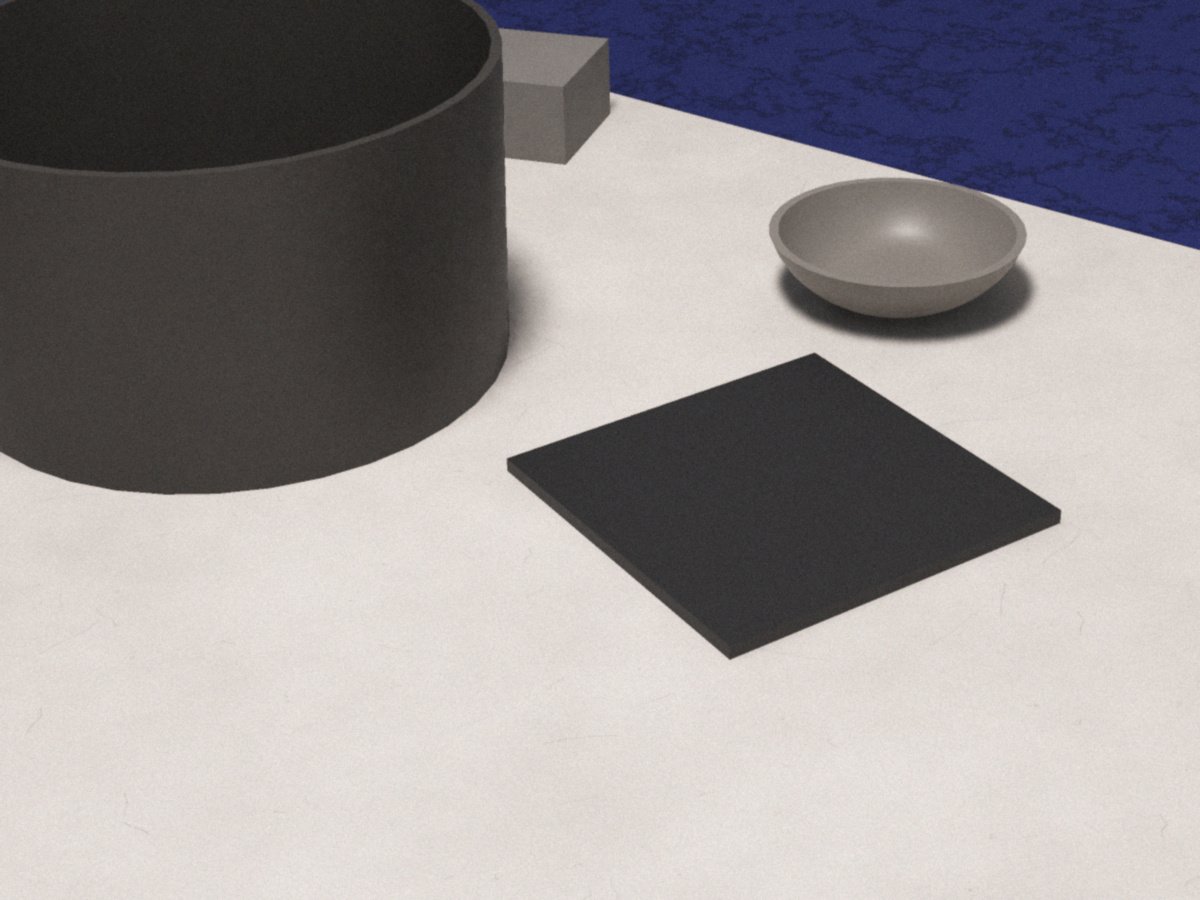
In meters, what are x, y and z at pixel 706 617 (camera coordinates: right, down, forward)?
(0.026, 0.041, 0.529)

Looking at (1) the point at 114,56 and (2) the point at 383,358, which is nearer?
(2) the point at 383,358

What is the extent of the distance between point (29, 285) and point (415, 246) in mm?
101

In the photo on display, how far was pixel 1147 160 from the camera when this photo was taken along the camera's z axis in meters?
2.864

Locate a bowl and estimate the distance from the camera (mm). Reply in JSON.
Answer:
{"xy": [897, 244], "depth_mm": 703}

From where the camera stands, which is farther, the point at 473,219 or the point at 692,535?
the point at 473,219

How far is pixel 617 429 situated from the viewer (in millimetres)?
608

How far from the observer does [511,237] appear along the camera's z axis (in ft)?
2.384

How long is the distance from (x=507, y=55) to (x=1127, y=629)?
1.183 feet

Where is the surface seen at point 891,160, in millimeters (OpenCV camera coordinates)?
(387, -384, 2887)

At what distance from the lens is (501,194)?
62.5cm

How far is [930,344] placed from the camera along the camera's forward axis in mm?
654

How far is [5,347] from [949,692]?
0.877ft

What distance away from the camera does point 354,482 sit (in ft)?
1.953

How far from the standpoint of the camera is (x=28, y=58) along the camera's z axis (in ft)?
2.190

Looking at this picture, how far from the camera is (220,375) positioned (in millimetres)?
573

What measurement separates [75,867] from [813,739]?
16.5cm

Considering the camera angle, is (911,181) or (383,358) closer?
(383,358)
